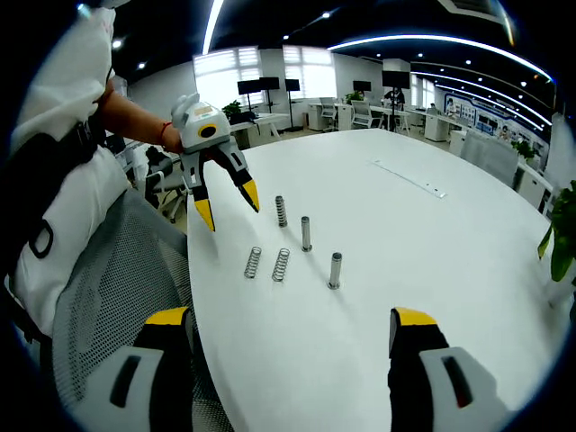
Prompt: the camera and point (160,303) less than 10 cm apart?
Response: no

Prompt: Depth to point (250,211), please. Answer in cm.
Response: 41.1 cm

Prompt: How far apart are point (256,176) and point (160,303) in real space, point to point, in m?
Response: 0.442 m

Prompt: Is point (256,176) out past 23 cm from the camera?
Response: yes

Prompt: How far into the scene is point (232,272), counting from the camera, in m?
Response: 0.277 m

